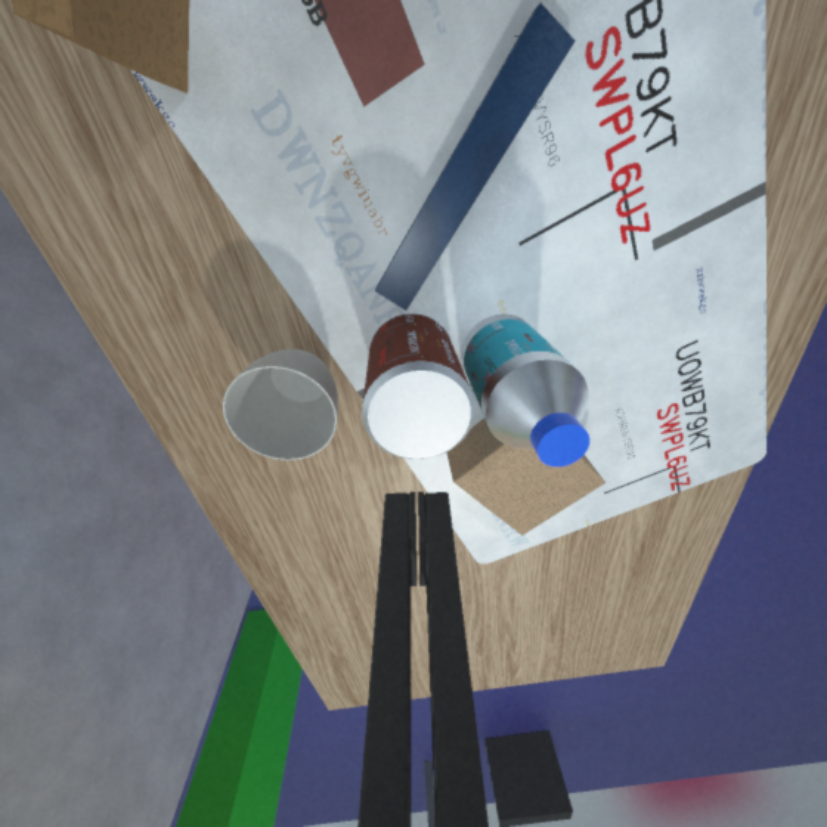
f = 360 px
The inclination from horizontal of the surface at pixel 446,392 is 0°.
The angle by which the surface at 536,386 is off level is 53°.
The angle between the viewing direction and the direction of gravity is 31°.
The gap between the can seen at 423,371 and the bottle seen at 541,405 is 8 millimeters.
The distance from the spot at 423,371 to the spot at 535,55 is 203 millimeters.
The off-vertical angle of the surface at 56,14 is 90°.
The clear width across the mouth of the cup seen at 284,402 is 80 millimeters.
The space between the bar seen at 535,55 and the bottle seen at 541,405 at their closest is 59 millimeters.
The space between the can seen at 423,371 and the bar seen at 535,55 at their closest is 5 millimeters.
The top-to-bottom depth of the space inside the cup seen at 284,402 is 68 millimeters.
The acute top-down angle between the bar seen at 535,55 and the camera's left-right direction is 57°.
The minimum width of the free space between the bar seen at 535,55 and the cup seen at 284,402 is 72 millimeters.
